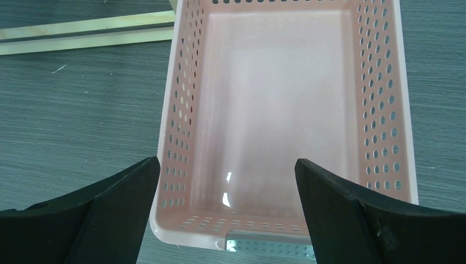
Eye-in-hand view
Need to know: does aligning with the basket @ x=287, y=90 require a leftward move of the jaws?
No.
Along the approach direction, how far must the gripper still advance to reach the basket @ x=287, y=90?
148mm.
